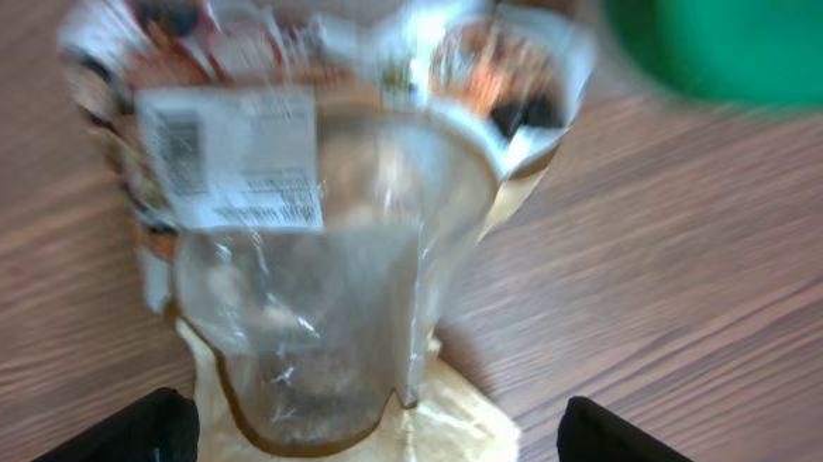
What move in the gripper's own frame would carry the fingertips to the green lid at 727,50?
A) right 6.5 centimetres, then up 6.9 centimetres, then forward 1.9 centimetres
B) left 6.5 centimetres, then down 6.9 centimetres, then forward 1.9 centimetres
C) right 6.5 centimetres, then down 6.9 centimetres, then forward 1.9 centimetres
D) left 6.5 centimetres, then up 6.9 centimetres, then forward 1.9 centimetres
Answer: A
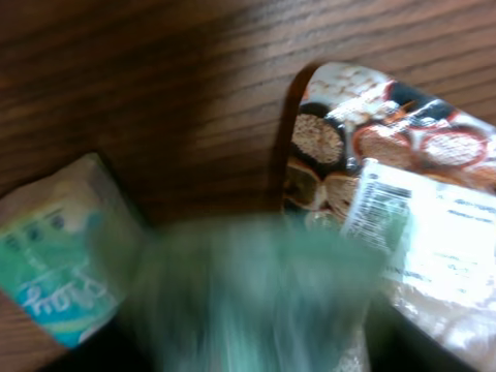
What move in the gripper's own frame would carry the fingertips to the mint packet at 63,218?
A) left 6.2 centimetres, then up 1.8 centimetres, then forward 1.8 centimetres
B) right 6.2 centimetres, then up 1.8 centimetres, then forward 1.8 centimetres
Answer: A
